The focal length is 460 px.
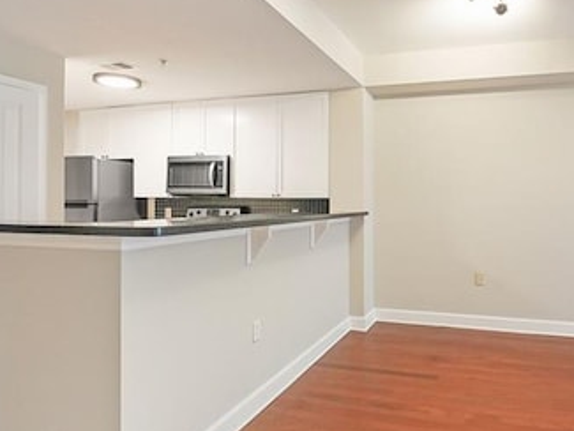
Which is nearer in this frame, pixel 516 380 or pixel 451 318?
pixel 516 380

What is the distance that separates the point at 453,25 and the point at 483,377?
2612 millimetres

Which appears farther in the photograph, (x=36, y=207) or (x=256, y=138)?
(x=256, y=138)

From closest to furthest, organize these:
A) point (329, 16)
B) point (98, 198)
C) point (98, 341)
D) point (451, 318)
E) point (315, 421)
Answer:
point (98, 341), point (315, 421), point (329, 16), point (451, 318), point (98, 198)

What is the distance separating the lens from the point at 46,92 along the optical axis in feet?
12.1

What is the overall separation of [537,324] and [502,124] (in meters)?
1.90

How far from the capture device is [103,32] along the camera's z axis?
3168 mm

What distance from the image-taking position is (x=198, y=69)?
12.7 feet

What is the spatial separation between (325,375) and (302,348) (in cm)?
25

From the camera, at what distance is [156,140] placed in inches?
207

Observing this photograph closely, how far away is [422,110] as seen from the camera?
14.2 ft

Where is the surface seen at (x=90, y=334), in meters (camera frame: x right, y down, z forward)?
(-0.69, 0.44, 1.87)

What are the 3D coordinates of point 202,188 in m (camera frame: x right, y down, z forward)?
(-0.78, -0.27, 4.86)

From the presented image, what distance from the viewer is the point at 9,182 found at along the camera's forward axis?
11.3 ft

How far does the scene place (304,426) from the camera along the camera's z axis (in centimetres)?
248

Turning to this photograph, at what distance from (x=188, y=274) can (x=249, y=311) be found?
62 centimetres

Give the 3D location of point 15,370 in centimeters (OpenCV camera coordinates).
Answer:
(-103, 62, 206)

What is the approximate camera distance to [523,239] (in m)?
3.91

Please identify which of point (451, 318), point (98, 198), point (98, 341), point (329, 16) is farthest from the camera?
point (98, 198)

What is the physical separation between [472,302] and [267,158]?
2.46 metres

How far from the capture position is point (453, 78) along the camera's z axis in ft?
12.6

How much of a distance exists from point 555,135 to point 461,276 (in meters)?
1.58

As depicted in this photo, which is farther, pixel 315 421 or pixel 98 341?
pixel 315 421
